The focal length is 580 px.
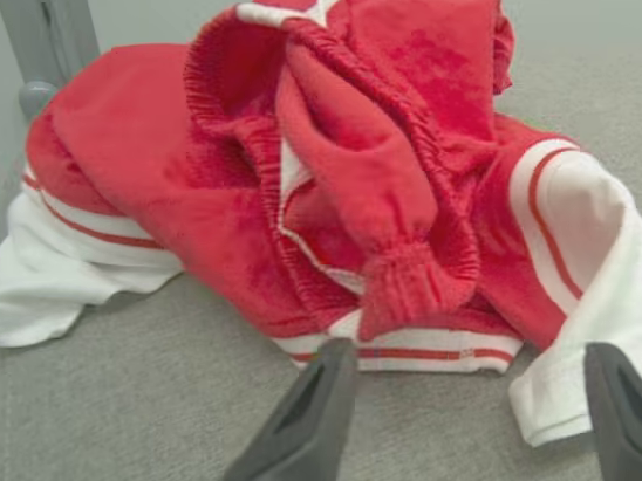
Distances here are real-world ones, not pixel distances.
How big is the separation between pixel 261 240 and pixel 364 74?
6.6 centimetres

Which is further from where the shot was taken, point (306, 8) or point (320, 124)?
point (306, 8)

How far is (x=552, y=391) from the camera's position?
153 millimetres

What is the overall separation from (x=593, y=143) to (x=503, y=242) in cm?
17.0

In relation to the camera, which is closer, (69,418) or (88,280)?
(69,418)

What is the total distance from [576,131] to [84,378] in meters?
0.29

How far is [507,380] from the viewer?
0.618 feet

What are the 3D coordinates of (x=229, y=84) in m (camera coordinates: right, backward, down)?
(-0.034, -0.246, -0.060)

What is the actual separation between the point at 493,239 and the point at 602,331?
5.8cm

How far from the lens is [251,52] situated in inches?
9.43

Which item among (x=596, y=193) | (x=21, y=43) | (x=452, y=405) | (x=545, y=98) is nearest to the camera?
(x=596, y=193)

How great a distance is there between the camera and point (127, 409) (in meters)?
0.21

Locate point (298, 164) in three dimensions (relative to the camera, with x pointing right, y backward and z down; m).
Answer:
(-0.007, -0.197, -0.024)

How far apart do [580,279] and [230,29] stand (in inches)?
6.23

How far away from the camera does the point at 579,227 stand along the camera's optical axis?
6.82 inches

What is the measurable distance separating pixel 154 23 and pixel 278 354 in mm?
555

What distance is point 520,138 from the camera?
0.20 m

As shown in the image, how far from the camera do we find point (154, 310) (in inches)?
9.39

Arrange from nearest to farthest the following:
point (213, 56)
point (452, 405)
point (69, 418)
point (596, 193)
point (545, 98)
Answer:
point (596, 193) < point (452, 405) < point (69, 418) < point (213, 56) < point (545, 98)

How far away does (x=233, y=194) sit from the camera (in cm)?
20.9

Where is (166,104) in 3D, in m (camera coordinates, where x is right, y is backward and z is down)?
(-0.062, -0.267, -0.056)

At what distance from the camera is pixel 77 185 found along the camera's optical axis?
0.24 metres

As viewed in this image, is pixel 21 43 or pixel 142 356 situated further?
pixel 21 43
